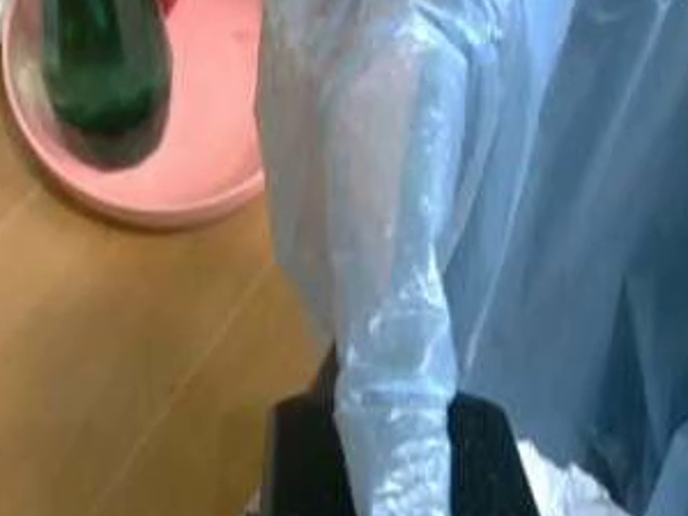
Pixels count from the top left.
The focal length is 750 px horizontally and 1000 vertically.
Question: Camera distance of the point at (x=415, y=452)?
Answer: 95 millimetres.

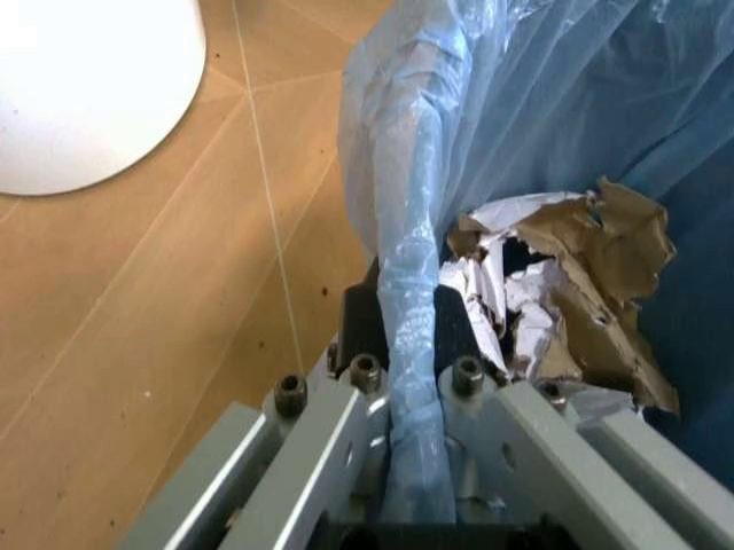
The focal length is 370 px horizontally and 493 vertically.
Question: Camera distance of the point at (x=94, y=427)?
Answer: 359 millimetres.

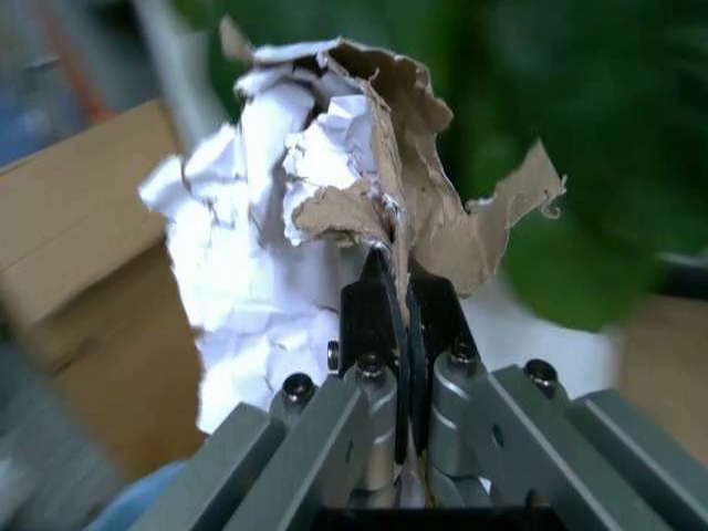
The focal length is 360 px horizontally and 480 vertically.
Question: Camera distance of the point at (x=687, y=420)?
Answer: 583 millimetres.

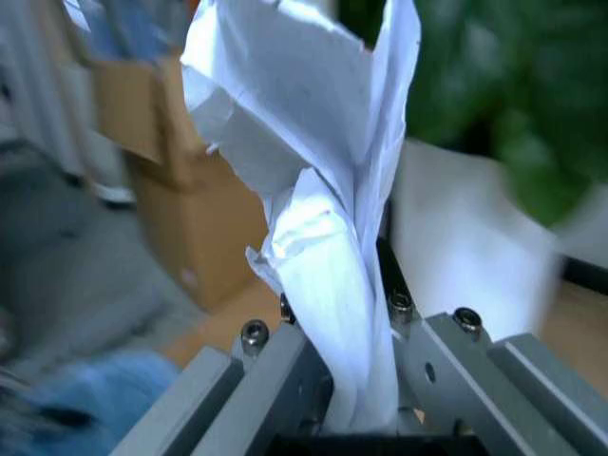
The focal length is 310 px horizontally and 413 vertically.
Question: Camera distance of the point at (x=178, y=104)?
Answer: 713 millimetres.

